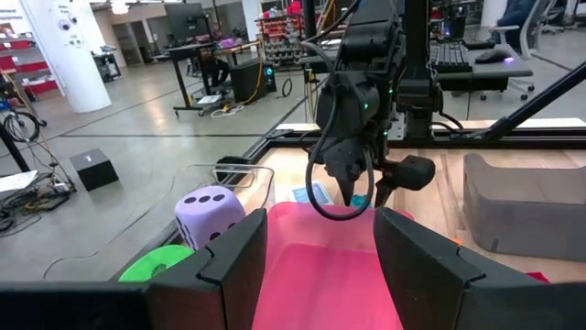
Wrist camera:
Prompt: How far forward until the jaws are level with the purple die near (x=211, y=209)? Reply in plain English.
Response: The approach-axis offset between the TCP and the purple die near (x=211, y=209) is 25.9 centimeters.

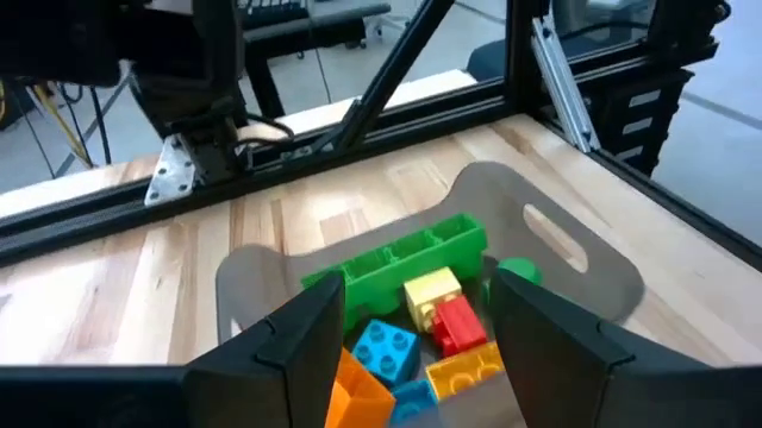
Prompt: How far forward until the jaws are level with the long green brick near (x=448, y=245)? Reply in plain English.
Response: The approach-axis offset between the TCP and the long green brick near (x=448, y=245) is 14.0 centimeters.

